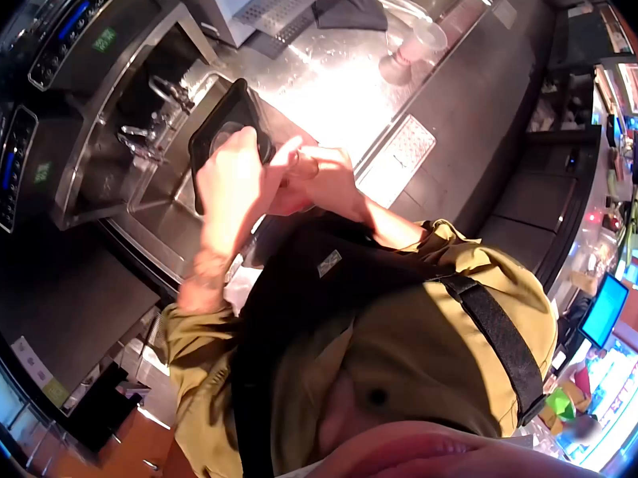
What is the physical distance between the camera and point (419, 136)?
133.0 cm

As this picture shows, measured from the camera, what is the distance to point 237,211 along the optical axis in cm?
23.6

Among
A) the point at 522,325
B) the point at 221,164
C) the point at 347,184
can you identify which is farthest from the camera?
the point at 347,184

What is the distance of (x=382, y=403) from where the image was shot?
13.1 centimetres

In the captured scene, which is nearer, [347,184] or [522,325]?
[522,325]

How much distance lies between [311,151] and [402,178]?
1189mm

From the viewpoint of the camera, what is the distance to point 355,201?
1.025 ft

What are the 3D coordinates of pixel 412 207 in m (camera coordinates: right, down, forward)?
(0.543, -0.182, 1.353)

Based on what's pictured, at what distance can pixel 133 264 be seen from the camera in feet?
1.802

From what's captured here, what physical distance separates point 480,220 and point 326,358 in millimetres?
1632

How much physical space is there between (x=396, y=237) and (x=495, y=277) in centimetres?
17.4

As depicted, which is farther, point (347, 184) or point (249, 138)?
point (347, 184)

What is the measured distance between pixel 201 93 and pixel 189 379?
1.996 ft

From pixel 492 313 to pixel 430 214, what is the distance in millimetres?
1301

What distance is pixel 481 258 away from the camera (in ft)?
0.698

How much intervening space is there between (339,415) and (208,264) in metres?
0.204

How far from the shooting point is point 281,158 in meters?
0.251

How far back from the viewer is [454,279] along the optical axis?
21.5 centimetres

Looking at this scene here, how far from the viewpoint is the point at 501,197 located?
1335 mm

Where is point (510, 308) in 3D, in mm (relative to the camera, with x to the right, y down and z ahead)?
(162, 59, 156)

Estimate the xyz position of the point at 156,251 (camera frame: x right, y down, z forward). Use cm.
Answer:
(-43.1, 3.3, 54.9)

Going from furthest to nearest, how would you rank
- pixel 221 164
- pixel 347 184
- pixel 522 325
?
pixel 347 184 > pixel 221 164 > pixel 522 325

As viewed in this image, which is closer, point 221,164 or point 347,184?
point 221,164
